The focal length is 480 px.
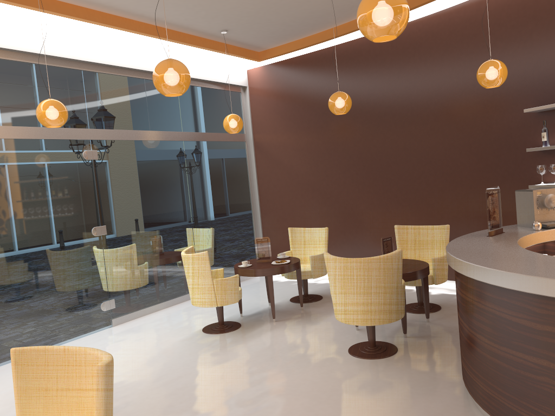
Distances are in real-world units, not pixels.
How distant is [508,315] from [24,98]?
5.47 m

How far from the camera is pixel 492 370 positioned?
10.00 ft

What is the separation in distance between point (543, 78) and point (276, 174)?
14.7 feet

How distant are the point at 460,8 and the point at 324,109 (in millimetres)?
2519

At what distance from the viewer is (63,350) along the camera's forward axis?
98.2 inches

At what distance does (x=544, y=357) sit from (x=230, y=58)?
6881 mm

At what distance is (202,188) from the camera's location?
311 inches

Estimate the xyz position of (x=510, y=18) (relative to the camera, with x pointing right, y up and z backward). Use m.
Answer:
(2.78, 2.26, -5.73)

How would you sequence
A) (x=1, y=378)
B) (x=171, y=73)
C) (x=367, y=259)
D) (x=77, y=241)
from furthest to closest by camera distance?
(x=77, y=241), (x=1, y=378), (x=367, y=259), (x=171, y=73)

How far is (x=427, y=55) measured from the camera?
21.9 feet

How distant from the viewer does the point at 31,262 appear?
5598mm

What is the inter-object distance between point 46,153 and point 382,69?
4.80 metres

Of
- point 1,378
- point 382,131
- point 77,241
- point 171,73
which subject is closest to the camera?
point 171,73

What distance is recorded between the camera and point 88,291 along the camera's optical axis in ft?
20.2

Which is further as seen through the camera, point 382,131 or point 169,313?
point 382,131

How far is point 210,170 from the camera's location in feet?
26.4

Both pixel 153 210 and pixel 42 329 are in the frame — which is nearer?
pixel 42 329

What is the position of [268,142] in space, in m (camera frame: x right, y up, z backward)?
(-0.17, 1.19, -8.71)

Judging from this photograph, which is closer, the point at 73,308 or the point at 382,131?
the point at 73,308

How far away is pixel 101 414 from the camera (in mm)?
2113

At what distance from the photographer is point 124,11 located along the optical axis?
5.94m

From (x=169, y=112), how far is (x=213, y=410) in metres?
4.88

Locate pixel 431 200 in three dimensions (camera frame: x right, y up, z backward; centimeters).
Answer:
(220, 10, -688)
